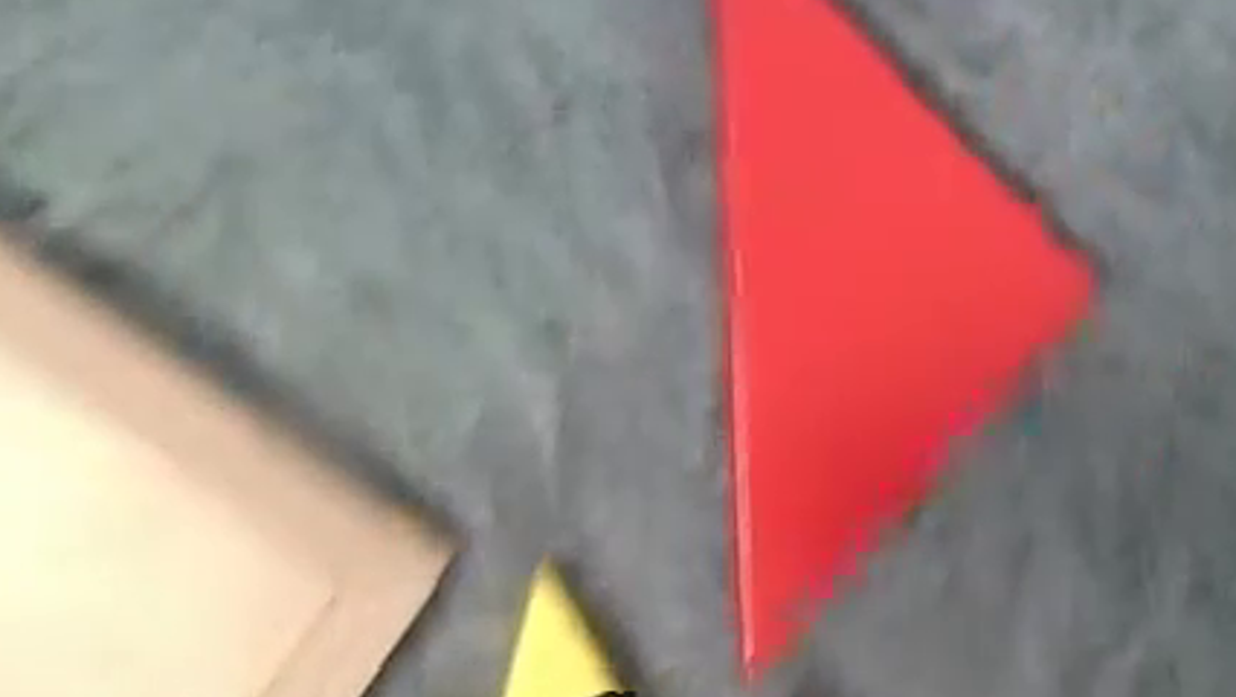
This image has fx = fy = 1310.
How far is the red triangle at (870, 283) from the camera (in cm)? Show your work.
True size ≈ 4.9 cm
Edges: (728, 290), (1090, 273)
Apparent size = √((1090 - 728)² + (290 - 273)²) = 362 px
Depth = focal length · true size / apparent size = 1310 · 4.9 / 362 = 17.7 cm
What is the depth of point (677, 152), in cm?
17.3
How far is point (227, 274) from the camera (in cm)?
16.9
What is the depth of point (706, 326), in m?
0.177
